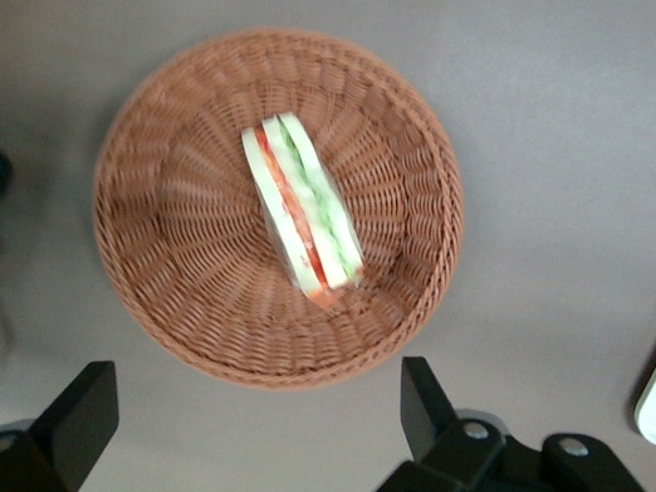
In the photo, is the sandwich right or left of the reddish-brown wicker basket near (x=192, y=266)?
right
which way vertically in the image should the gripper go to back away from the sandwich, down or up?
down
